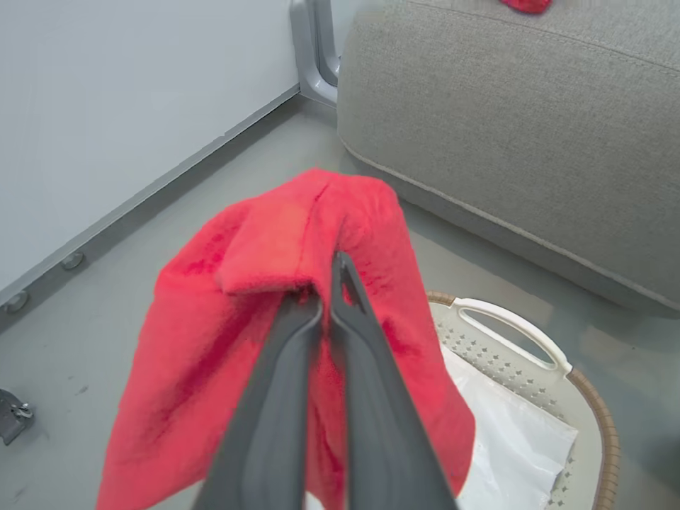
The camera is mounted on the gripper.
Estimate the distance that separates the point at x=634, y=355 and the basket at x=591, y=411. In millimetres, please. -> 242
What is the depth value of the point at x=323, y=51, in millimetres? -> 713
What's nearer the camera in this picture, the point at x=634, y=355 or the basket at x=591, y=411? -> basket at x=591, y=411
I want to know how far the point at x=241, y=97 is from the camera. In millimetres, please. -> 622
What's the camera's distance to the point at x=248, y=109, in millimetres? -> 651
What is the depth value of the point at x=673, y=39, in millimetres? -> 286
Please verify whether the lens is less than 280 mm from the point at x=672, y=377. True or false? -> False
